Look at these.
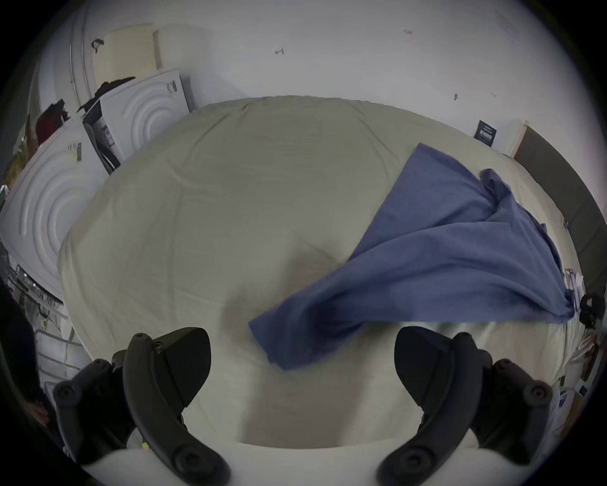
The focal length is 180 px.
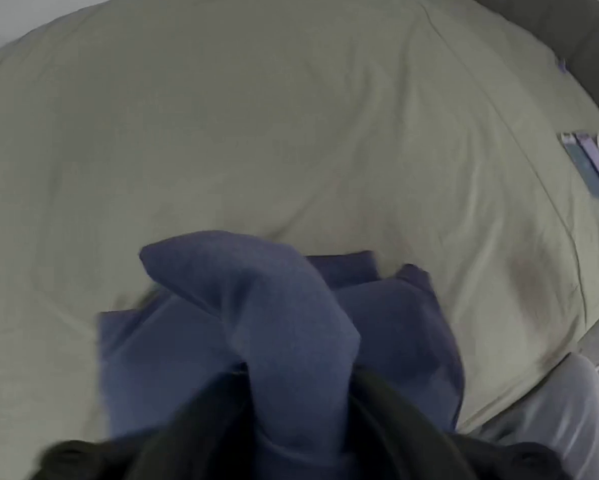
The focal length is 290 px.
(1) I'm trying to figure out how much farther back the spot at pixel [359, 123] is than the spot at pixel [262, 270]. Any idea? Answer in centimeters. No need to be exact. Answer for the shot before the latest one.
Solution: around 21cm
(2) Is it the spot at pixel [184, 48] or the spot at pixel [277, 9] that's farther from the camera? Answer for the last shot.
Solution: the spot at pixel [277, 9]
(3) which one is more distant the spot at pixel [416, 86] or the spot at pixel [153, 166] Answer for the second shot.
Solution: the spot at pixel [416, 86]
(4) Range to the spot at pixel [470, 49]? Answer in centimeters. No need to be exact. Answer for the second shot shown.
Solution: around 38cm
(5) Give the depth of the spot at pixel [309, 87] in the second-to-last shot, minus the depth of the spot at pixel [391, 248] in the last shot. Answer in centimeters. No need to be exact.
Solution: 52cm
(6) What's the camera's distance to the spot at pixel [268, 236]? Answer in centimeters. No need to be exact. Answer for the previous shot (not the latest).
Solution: around 19cm
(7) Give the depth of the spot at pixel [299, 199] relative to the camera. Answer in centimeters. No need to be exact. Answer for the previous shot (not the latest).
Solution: around 22cm
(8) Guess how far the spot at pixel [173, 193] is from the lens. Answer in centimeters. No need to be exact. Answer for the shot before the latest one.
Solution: around 26cm
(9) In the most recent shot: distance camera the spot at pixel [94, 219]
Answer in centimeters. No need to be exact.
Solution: around 21cm
